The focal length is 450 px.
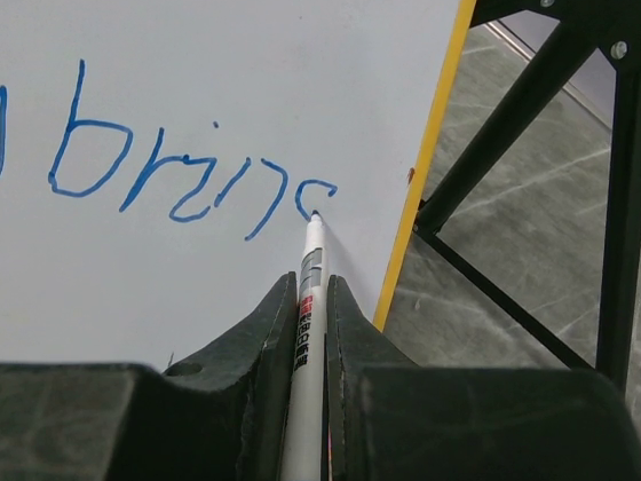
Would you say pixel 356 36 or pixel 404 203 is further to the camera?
pixel 404 203

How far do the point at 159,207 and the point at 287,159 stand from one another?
6.4 cm

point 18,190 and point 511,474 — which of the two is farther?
point 18,190

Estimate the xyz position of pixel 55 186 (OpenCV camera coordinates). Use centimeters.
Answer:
(-12.0, -2.5, 20.4)

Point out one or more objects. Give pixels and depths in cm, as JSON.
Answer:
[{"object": "blue marker", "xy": [310, 292], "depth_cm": 14.1}]

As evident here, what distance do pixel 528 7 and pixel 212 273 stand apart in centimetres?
17.5

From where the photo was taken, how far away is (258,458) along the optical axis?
73 millimetres

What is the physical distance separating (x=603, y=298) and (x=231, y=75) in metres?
0.19

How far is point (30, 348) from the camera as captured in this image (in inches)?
9.30

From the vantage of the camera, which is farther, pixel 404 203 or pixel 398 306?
pixel 398 306

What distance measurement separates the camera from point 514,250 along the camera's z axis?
35.6cm

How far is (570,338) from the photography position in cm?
33.3

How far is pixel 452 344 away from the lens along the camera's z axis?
0.32 metres

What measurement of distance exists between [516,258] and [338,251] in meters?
0.20

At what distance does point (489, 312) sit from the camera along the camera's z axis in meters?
0.33

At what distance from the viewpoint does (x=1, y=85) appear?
0.617 ft

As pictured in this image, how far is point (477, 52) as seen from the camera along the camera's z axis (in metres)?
0.44

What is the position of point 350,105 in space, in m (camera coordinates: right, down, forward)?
(0.013, -0.056, 0.187)
